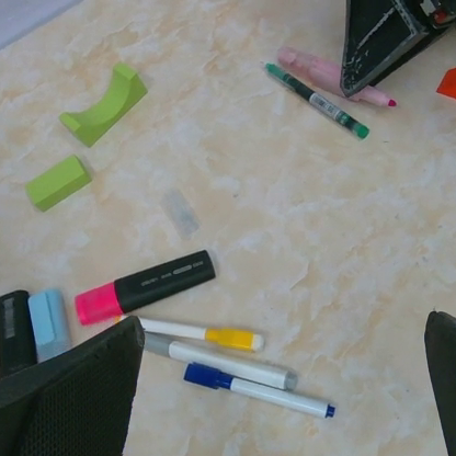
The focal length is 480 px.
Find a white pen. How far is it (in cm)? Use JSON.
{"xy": [203, 375], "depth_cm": 32.1}
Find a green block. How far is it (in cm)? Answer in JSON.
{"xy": [52, 186], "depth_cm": 39.7}
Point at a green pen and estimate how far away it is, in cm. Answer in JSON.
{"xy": [319, 103], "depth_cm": 39.7}
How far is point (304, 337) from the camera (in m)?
0.335
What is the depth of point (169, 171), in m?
0.401
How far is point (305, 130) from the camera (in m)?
0.397
